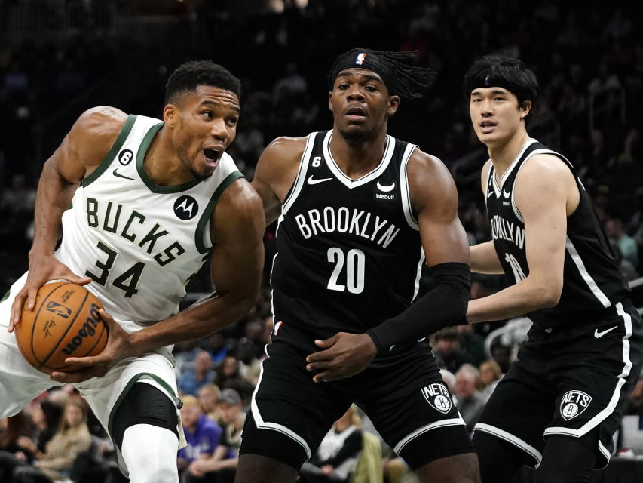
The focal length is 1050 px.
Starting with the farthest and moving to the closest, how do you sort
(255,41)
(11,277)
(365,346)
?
(255,41) → (11,277) → (365,346)

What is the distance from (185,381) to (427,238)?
7537mm

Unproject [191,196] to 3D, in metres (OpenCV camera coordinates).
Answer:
(-0.57, -0.19, 4.57)

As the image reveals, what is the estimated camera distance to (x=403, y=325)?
424 cm

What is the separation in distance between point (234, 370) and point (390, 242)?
6.23 m

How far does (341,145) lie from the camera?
471 cm

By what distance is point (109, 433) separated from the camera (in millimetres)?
4616

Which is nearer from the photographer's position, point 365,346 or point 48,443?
point 365,346

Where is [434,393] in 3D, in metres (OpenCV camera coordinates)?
(0.48, 0.65, 4.51)

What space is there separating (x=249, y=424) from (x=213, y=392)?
530 cm

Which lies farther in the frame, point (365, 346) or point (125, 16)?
point (125, 16)

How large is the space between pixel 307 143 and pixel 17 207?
14.3 metres

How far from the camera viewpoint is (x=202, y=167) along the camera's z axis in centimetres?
449

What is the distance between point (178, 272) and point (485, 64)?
174 centimetres

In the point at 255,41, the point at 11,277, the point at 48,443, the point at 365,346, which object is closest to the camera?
the point at 365,346

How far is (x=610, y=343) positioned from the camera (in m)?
4.70

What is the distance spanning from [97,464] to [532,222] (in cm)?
533

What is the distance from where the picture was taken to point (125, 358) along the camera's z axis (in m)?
4.48

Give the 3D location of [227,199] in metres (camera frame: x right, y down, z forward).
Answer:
(-0.41, -0.18, 4.55)

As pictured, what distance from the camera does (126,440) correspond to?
4293 millimetres

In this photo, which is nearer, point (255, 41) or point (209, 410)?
point (209, 410)

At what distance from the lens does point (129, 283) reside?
4.64m

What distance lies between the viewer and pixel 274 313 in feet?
15.7
